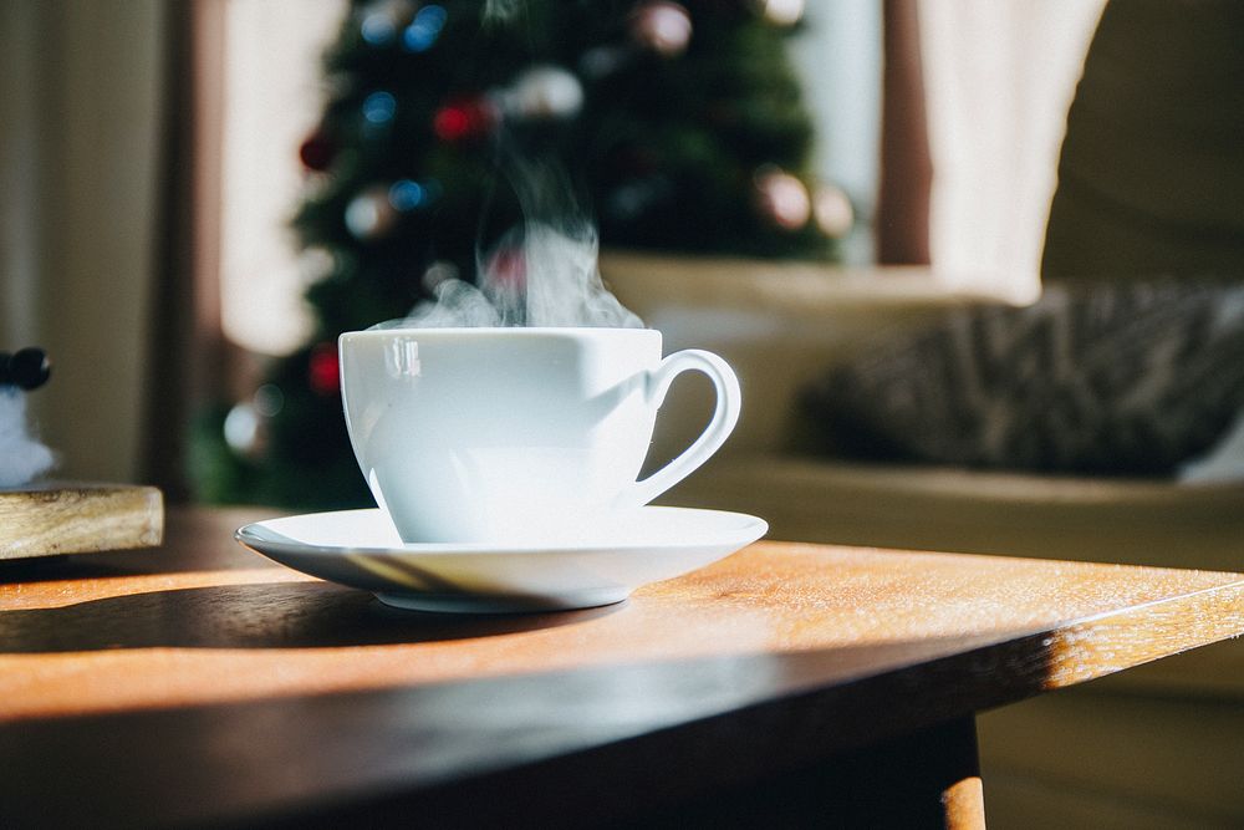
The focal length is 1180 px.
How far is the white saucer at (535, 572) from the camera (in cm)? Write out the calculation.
Edge pixels: (236, 538), (768, 532)
Real size ≈ 19.0 cm
Apparent size = sqrt((768 - 236)^2 + (538 - 532)^2) = 532 px
Depth = focal length * real size / apparent size = 1180 * 19.0 / 532 = 42.1 cm
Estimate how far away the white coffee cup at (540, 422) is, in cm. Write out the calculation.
Edge pixels: (345, 414), (740, 414)
Real size ≈ 15.6 cm
Apparent size = 740 - 345 = 395 px
Depth = focal length * real size / apparent size = 1180 * 15.6 / 395 = 46.6 cm
